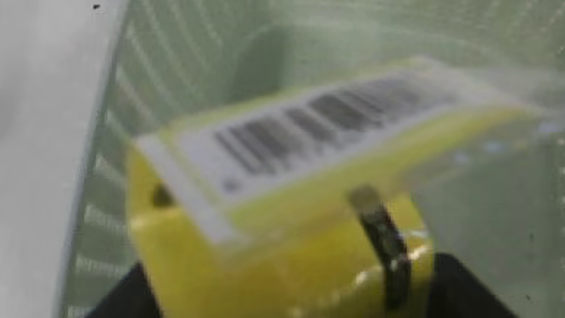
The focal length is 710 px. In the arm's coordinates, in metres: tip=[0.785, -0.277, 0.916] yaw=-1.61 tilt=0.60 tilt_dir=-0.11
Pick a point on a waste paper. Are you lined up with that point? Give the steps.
Waste paper: pixel (281, 243)
Where the gripper would land, going straight down: (289, 277)
Error right in the image ≈ -0.003 m
Error up in the image ≈ 0.006 m
Image right, in the arm's axes = (cos(yaw), sin(yaw)) = (cos(-1.61), sin(-1.61)) = (-0.039, -0.999)
Image up, in the arm's axes = (-sin(yaw), cos(yaw)) = (0.999, -0.039)
Move = error right × image right + error up × image up = -0.003 × (-0.039, -0.999) + 0.006 × (0.999, -0.039) = (0.006, 0.003) m
Goal = tip + move = (0.785, -0.277) + (0.006, 0.003) = (0.791, -0.274) m
Length of the move = √(0.006² + 0.003²) = 0.007 m
Lined up (within 0.02 m)? 0.007 < 0.02, so yes
